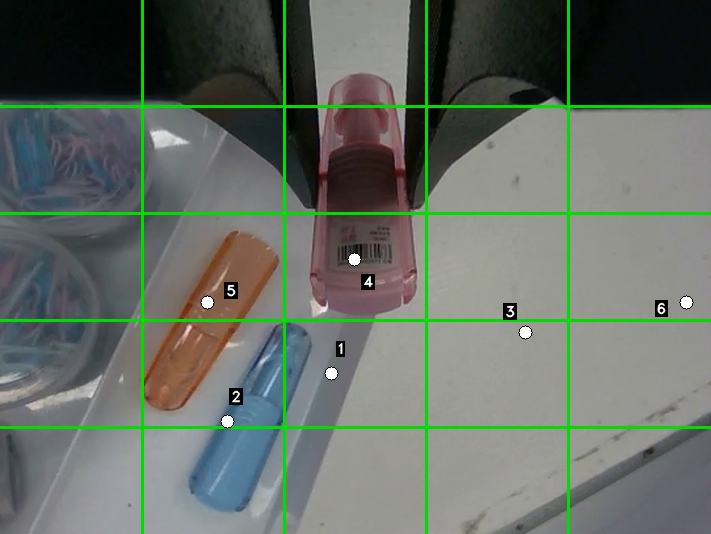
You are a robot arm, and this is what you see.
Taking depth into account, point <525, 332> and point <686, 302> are 0.14 m apart.
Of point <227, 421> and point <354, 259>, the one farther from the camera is point <227, 421>.
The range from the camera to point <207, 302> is 0.23 m.
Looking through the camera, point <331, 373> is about 0.25 m away.
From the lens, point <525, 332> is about 0.30 m away.
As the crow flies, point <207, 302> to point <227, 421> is 0.05 m.
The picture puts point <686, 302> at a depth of 0.35 m.
